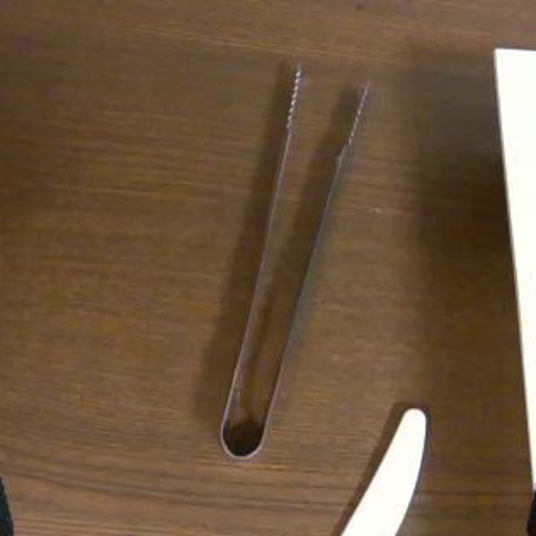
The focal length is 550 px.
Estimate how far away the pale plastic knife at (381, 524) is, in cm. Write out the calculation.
Real size ≈ 2.3 cm
Opposite edges: (356, 510), (396, 532)
Size in pixels = √((396 − 356)² + (532 − 510)²) = 46 px
Distance from the camera = focal length × real size ÷ size in pixels = 550 × 2.3 ÷ 46 = 27.5 cm
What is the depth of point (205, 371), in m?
0.293
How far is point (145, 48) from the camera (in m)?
0.343
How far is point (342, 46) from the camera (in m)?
0.349
